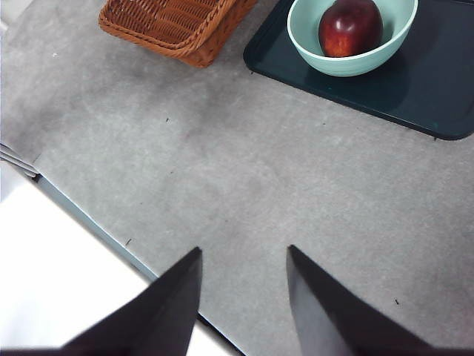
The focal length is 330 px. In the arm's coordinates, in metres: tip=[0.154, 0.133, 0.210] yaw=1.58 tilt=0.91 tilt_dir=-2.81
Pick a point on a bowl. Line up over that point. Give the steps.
Bowl: pixel (397, 12)
Where the gripper would land: (326, 310)
Gap right in the image: about 0.103 m
Gap up in the image: about 0.265 m
Image right, in the arm's axes = (cos(yaw), sin(yaw)) = (cos(1.58), sin(1.58)) = (-0.009, 1.000)
Image up, in the arm's axes = (-sin(yaw), cos(yaw)) = (-1.000, -0.009)
Move = gap right * image right + gap up * image up = 0.103 * (-0.009, 1.000) + 0.265 * (-1.000, -0.009) = (-0.266, 0.101) m
Goal = tip + move = (0.154, 0.133) + (-0.266, 0.101) = (-0.112, 0.234) m
Length of the move = sqrt((-0.266)^2 + 0.101^2) = 0.285 m
Lined up to begin with (within 0.02 m)? 0.285 >= 0.02, so no
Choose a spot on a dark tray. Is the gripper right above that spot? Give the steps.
Dark tray: pixel (422, 90)
Where the gripper would land: (326, 310)
Gap right in the image: about 0.113 m
Gap up in the image: about 0.194 m
Image right, in the arm's axes = (cos(yaw), sin(yaw)) = (cos(1.58), sin(1.58)) = (-0.009, 1.000)
Image up, in the arm's axes = (-sin(yaw), cos(yaw)) = (-1.000, -0.009)
Move = gap right * image right + gap up * image up = 0.113 * (-0.009, 1.000) + 0.194 * (-1.000, -0.009) = (-0.195, 0.111) m
Goal = tip + move = (0.154, 0.133) + (-0.195, 0.111) = (-0.041, 0.244) m
Length of the move = sqrt((-0.195)^2 + 0.111^2) = 0.224 m
Lined up (within 0.02 m)? 0.224 >= 0.02, so no
